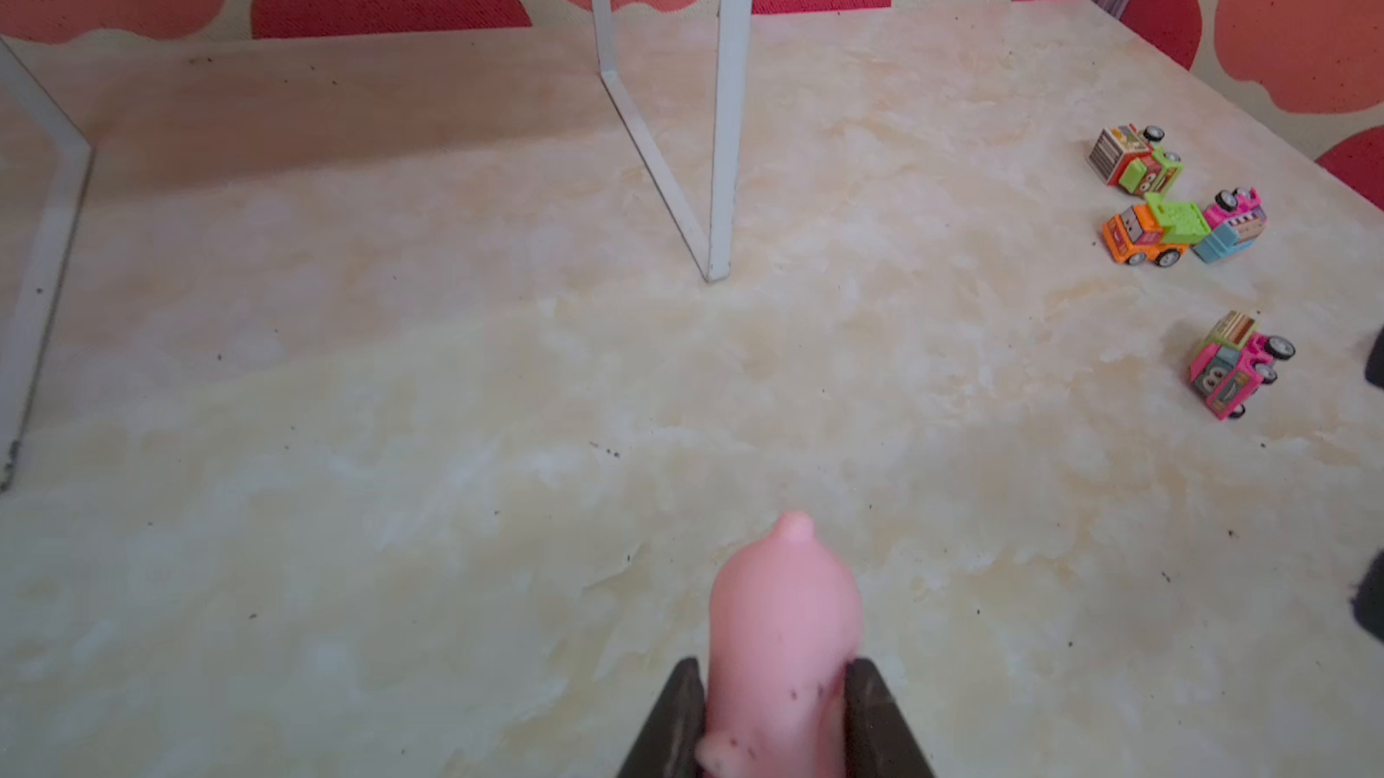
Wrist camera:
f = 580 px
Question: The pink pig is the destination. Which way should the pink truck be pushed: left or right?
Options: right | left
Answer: left

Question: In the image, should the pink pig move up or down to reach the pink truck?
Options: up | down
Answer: up

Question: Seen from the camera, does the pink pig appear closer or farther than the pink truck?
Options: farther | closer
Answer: closer

